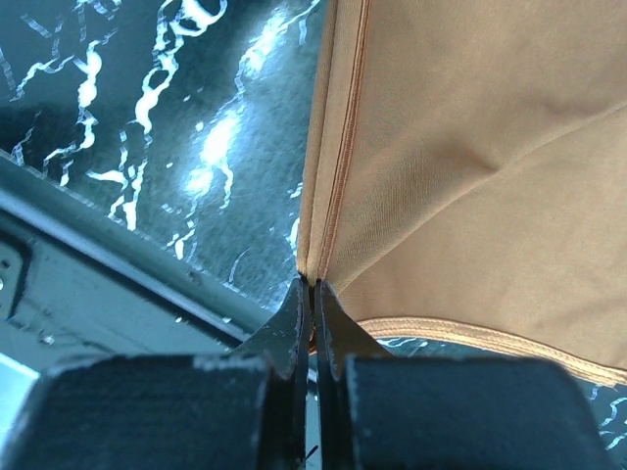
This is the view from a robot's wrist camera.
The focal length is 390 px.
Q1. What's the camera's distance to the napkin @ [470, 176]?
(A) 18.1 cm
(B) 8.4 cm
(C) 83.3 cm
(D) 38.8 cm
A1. A

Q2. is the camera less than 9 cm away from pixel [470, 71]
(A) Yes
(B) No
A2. B

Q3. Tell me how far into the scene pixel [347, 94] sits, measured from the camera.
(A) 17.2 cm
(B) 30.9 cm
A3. A

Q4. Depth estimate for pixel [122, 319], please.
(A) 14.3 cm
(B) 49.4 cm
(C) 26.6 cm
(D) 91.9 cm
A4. C

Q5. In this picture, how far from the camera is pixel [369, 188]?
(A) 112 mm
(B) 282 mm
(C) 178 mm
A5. C

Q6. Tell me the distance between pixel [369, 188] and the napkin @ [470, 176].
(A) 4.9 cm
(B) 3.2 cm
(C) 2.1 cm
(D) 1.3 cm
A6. A

